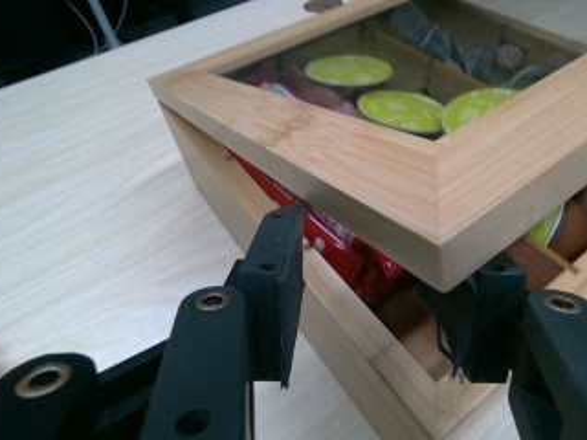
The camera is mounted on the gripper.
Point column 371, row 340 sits 0.129 m from the camera.
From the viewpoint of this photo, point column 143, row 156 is 0.335 m away.
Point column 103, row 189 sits 0.316 m from the camera.
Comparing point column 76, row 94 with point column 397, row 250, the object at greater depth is point column 76, row 94.
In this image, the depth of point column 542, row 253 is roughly 0.141 m.
